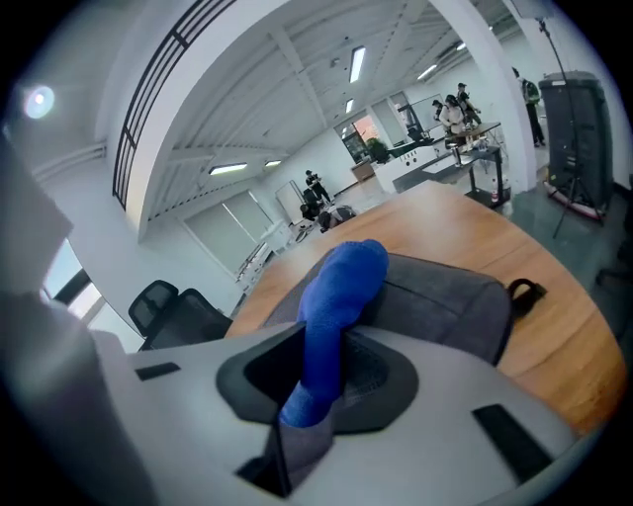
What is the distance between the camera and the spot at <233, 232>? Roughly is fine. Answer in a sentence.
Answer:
The spot at <233, 232> appears at a camera distance of 4.4 m.
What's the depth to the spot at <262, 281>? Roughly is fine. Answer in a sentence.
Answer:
The camera sees the spot at <262, 281> at a depth of 0.8 m.
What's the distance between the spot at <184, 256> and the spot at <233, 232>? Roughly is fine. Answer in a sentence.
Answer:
The spot at <184, 256> and the spot at <233, 232> sit about 1.8 m from each other.
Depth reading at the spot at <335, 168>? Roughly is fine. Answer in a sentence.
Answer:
From the viewpoint of this photo, the spot at <335, 168> is 5.4 m away.
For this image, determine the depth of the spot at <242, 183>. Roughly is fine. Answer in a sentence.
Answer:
From the lens, the spot at <242, 183> is about 5.5 m away.
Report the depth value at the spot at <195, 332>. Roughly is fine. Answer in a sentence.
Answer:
The distance from the camera to the spot at <195, 332> is 0.7 m.
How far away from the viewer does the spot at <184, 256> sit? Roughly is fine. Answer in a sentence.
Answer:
The z-distance from the camera to the spot at <184, 256> is 2.8 m.
